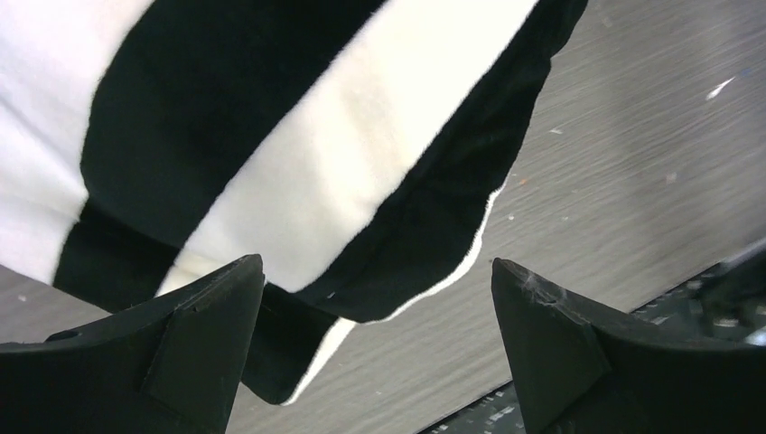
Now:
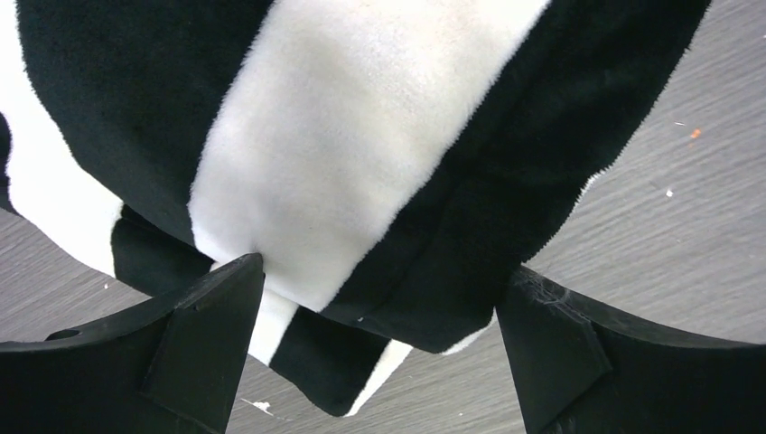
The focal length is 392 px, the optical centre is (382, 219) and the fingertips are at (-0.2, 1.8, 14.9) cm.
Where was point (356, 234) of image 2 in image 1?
[341, 224]
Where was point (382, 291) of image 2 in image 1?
[361, 264]
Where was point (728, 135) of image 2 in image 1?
[538, 183]
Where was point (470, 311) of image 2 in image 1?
[420, 273]
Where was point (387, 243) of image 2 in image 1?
[369, 229]
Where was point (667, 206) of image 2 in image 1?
[510, 226]
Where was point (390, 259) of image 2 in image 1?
[370, 240]
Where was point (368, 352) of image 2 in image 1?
[311, 338]
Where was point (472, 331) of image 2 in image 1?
[412, 295]
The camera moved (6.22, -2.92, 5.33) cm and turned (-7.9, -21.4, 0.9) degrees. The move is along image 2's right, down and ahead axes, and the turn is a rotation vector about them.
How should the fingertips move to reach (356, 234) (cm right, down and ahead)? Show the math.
In image 1: (341, 224)
Lens distortion: small
Corrected for the turn = (341, 224) rotated by (7.9, 21.4, -0.9) degrees = (490, 168)
Disparity in x = 490 - 356 = 134 px
Pixels from centre = 490 - 382 = 108 px
Depth = (focal length · move right - pixels from centre · move ahead) / disparity = (392 · 6.22 - 108 · 5.33) / 134 = (2438.24 - 575.64) / 134 = 1862.6 / 134 = 13.9 cm
Right of the camera = (x - centre x) · depth / focal length = (356 - 382) · 13.9 / 392 = -0.9 cm
Down from the camera = (y - centre y) · depth / focal length = (234 - 219) · 13.9 / 392 = 0.5 cm
From the fingertips = (right, down, depth) - fingertips = (-0.9, 0.5, 13.9) - (-0.2, 1.8, 14.9) = (-0.7, -1.3, -1.0) cm
Is that point where the fingertips would close? maybe
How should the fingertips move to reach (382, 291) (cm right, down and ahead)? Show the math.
In image 1: (361, 264)
Lens distortion: small
Corrected for the turn = (361, 264) rotated by (7.9, 21.4, -0.9) degrees = (512, 209)
Disparity in x = 512 - 382 = 130 px
Pixels from centre = 512 - 382 = 130 px
Depth = (focal length · move right - pixels from centre · move ahead) / disparity = (392 · 6.22 - 130 · 5.33) / 130 = (2438.24 - 692.9) / 130 = 1745.34 / 130 = 13.4 cm
Right of the camera = (x - centre x) · depth / focal length = (382 - 382) · 13.4 / 392 = 0.0 cm
Down from the camera = (y - centre y) · depth / focal length = (291 - 219) · 13.4 / 392 = 2.5 cm
From the fingertips = (right, down, depth) - fingertips = (0.0, 2.5, 13.4) - (-0.2, 1.8, 14.9) = (0.2, 0.7, -1.5) cm
Is that point where the fingertips would close? yes
